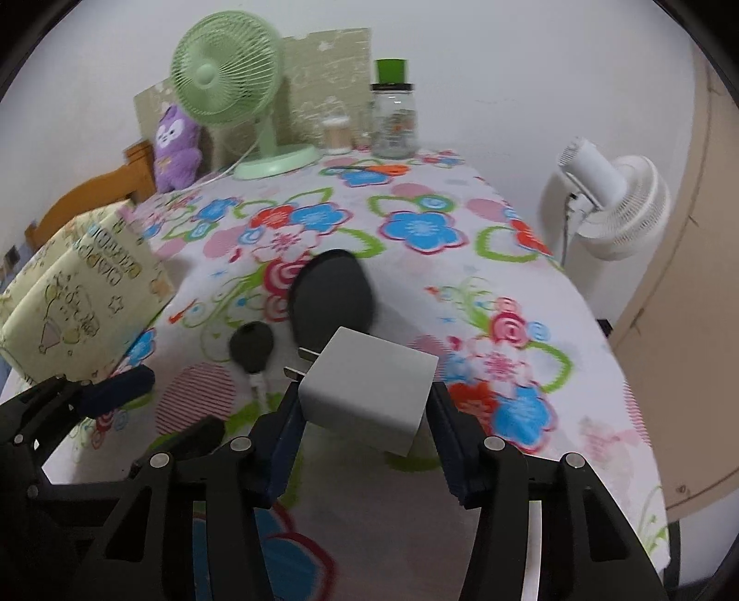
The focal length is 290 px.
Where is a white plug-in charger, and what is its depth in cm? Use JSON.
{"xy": [370, 389], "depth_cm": 9.9}
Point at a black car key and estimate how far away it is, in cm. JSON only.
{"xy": [252, 347], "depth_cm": 16.6}
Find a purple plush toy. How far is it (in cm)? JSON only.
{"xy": [178, 148], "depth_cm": 42.2}
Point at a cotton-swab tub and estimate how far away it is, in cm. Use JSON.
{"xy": [336, 134], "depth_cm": 46.0}
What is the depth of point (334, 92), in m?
0.45
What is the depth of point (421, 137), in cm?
52.6
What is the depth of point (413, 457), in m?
0.12
